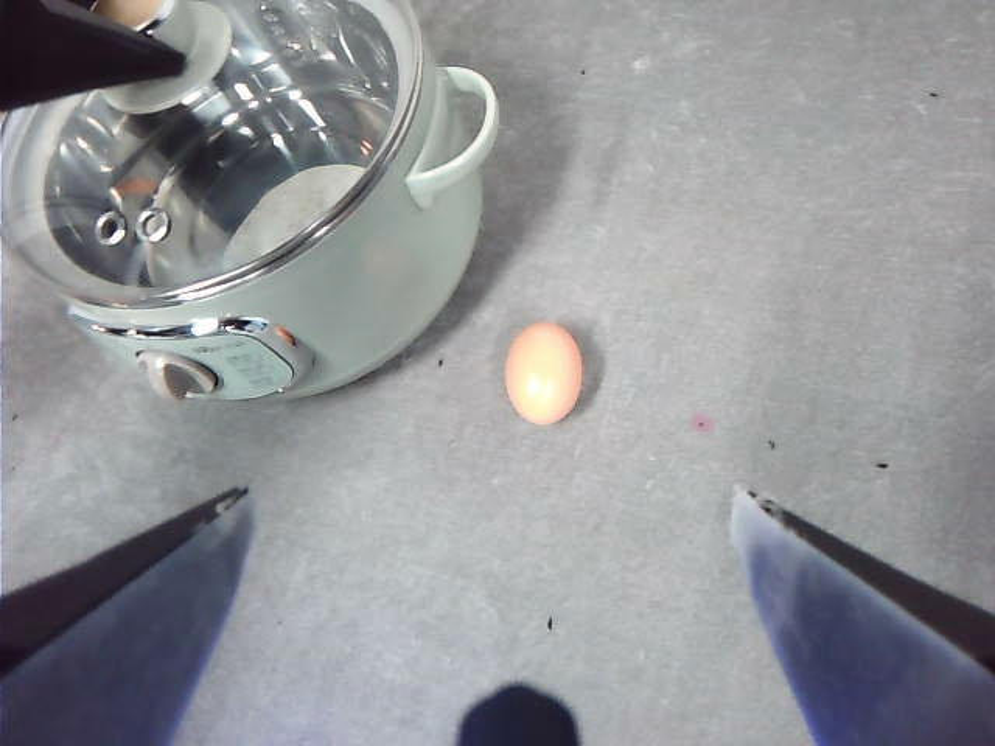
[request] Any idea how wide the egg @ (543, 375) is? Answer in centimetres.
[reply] 4.3 cm
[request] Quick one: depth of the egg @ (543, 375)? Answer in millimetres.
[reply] 371 mm
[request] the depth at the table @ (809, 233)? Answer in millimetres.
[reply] 409 mm
